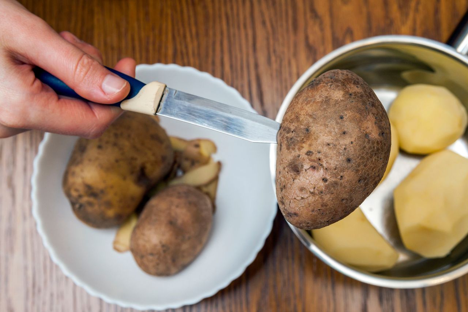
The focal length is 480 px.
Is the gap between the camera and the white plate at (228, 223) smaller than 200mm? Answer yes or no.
no

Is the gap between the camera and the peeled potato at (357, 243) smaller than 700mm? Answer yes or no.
yes

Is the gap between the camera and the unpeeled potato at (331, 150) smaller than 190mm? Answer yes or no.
no

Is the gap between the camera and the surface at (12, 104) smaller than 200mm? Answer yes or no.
no

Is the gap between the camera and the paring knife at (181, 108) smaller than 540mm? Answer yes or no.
yes

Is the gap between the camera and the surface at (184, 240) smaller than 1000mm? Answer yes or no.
yes

